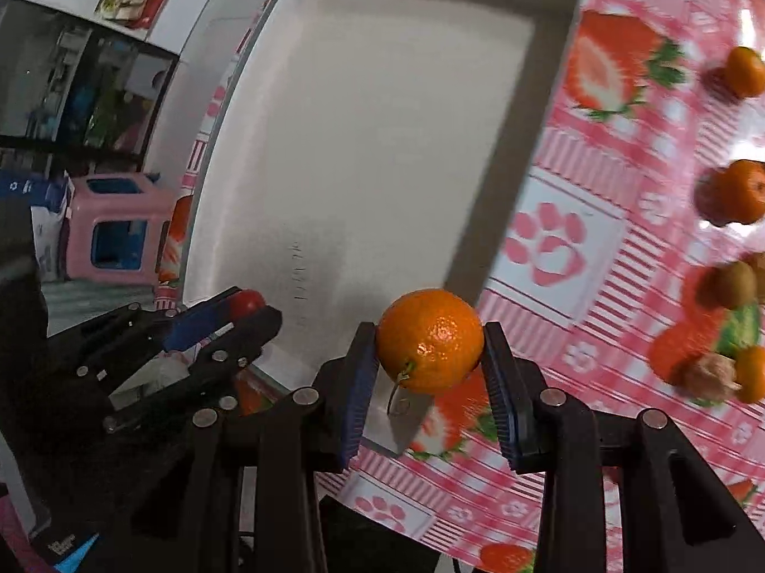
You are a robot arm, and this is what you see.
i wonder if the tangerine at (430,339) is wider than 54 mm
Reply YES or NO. NO
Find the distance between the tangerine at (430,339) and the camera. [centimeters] roughly 9.9 cm
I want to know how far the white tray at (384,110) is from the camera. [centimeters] roughly 20.4 cm
